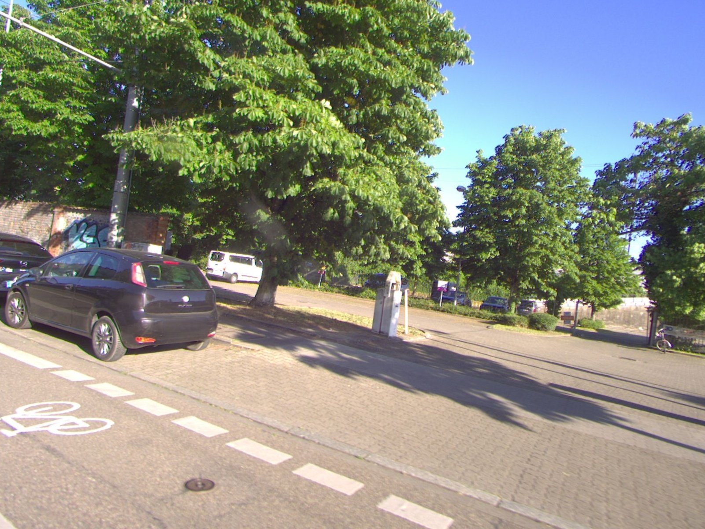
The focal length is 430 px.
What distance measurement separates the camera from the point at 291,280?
440 inches

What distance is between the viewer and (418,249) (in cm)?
2771

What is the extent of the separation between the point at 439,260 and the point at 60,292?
939 inches

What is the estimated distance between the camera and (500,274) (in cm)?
2905

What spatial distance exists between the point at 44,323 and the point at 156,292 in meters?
2.27

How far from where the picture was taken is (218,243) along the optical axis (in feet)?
144

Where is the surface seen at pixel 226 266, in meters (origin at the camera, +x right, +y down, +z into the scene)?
(-8.29, 0.14, 28.91)

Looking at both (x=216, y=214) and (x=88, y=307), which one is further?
(x=216, y=214)

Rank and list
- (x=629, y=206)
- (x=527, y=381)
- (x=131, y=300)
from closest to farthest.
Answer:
(x=131, y=300) < (x=527, y=381) < (x=629, y=206)

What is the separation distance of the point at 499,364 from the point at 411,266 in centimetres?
2124

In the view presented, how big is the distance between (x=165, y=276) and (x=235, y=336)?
2144 mm

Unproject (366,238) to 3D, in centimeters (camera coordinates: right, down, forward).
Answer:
(31, -54, 951)

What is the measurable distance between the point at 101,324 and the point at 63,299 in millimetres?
960

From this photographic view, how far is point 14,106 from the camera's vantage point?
1264 cm

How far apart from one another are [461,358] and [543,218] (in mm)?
17965

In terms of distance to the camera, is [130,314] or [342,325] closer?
[130,314]

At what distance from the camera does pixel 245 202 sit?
47.5 ft

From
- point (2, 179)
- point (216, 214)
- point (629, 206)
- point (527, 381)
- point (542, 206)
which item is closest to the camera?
point (527, 381)

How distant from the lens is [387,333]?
10511 mm

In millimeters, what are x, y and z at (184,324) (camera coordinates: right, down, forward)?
(-2497, 860, 6522)

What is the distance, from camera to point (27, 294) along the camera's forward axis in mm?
7107

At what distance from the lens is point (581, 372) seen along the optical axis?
9849mm

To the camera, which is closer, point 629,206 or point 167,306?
point 167,306
